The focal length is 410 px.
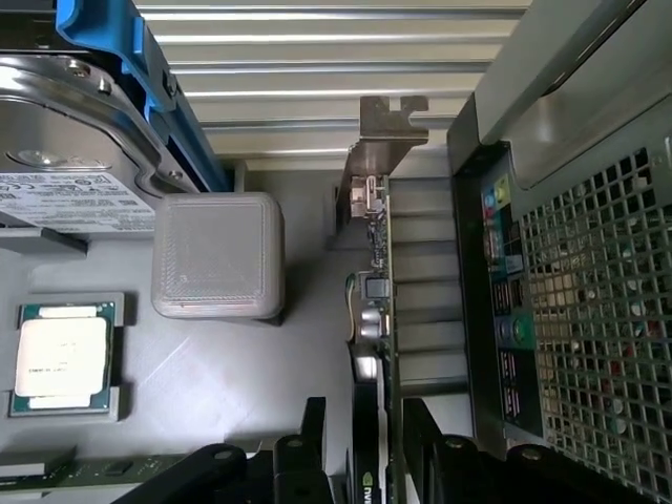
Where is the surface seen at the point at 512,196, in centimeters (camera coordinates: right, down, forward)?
(8.5, -2.9, 19.7)

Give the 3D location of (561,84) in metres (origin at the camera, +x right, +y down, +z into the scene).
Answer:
(0.101, -0.077, 0.182)

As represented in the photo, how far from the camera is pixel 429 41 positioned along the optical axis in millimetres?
271

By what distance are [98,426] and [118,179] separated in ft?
0.47

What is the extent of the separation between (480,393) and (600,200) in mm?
119

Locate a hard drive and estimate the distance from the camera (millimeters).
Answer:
[62,138], 113 millimeters

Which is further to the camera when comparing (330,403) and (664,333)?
(330,403)

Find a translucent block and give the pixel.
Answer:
[218, 256]

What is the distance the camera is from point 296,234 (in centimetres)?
23.5

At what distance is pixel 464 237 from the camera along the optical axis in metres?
0.23

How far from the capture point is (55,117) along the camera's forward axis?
0.10 metres

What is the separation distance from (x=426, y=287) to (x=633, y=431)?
0.12 metres

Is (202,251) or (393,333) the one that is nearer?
(202,251)

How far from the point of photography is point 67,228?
0.20m

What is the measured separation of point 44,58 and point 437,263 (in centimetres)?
20.1

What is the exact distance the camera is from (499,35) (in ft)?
0.90

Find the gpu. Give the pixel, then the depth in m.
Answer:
(369, 305), 0.153 m

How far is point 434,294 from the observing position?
9.33 inches

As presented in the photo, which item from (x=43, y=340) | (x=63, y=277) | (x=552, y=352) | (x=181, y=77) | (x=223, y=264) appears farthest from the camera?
(x=181, y=77)

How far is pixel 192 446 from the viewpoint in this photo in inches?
8.31

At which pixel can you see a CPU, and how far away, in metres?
(62, 357), 0.203 metres
